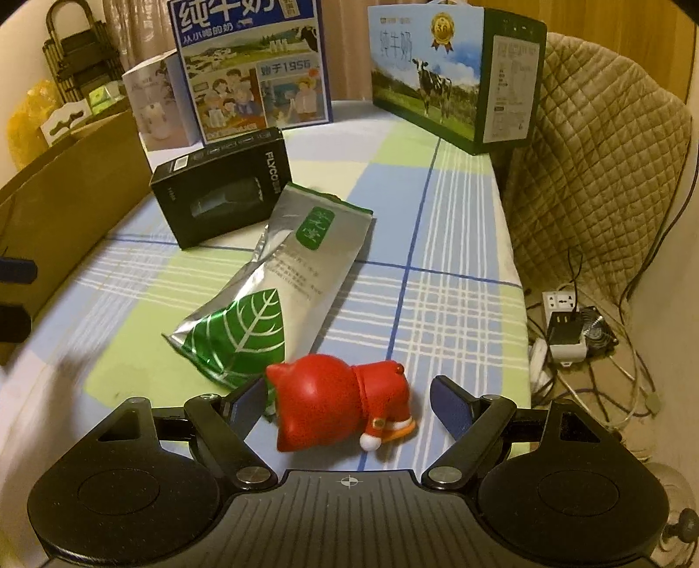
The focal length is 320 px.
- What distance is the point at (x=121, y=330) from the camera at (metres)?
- Depth: 0.231 m.
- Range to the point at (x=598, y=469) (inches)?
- Approximately 1.9 in.
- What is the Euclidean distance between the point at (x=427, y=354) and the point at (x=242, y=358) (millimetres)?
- I get 113 mm.
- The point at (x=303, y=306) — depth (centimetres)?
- Close to 20.0 cm.
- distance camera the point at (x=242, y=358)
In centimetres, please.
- Around 17.9 cm.
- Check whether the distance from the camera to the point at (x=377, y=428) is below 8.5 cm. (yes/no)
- no
